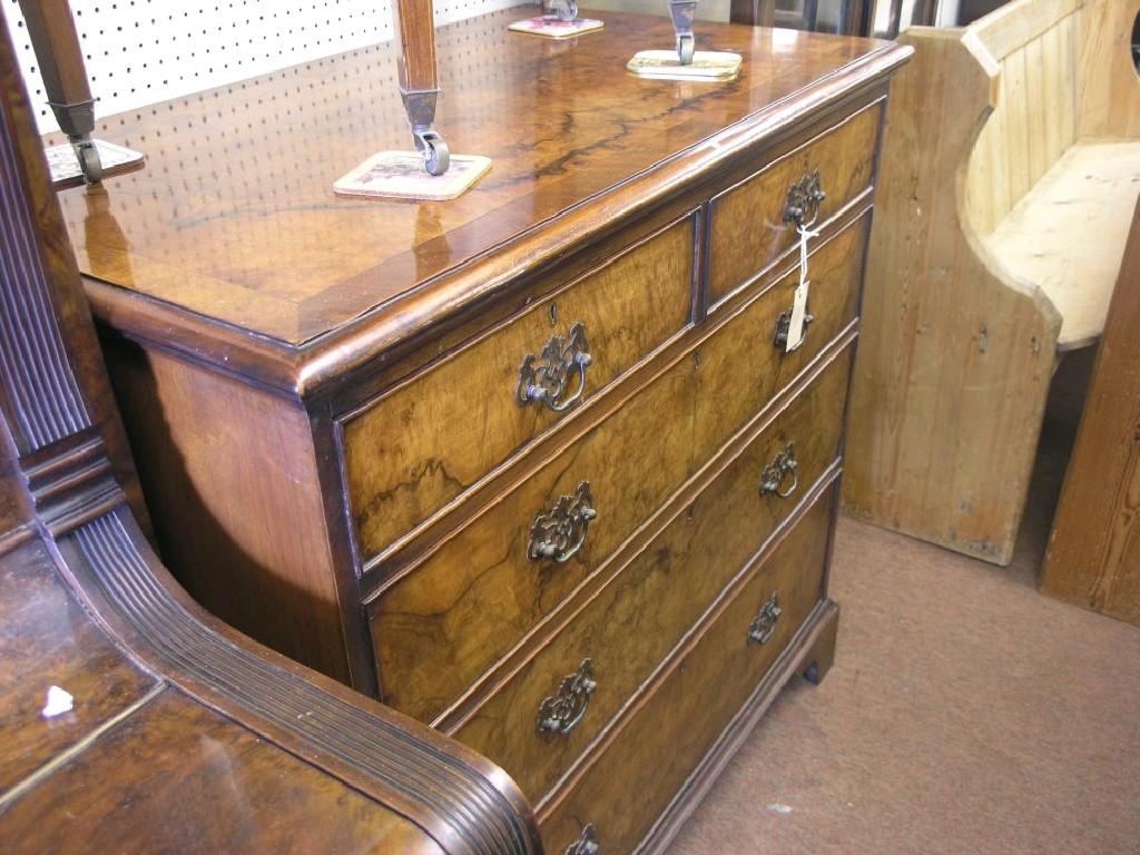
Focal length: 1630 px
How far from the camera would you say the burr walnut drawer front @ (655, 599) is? about 5.6 feet
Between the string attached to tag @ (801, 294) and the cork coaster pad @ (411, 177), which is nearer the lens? the cork coaster pad
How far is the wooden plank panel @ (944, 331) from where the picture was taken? about 8.1 feet
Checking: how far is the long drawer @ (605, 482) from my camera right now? about 5.1 feet
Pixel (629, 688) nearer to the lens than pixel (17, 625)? no
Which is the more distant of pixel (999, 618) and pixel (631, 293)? pixel (999, 618)
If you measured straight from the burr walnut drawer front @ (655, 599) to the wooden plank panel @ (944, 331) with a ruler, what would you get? about 3.1 feet
